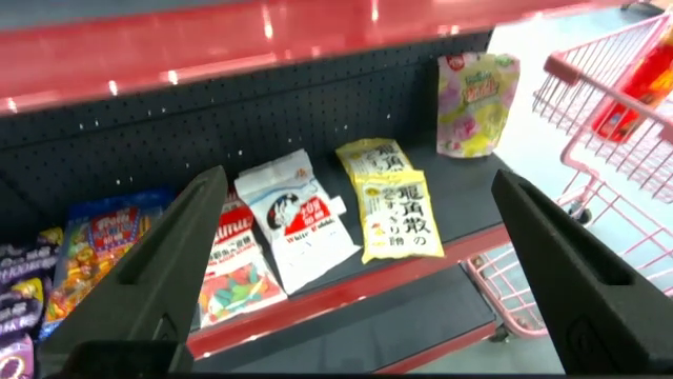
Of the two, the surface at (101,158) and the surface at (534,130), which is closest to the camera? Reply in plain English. The surface at (101,158), it seems.
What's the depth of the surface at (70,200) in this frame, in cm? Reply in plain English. That's 60cm.
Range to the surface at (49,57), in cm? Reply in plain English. 20cm.
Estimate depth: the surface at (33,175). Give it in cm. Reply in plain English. I'd estimate 55cm.
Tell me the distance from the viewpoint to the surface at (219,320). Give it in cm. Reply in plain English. I'd say 50cm.
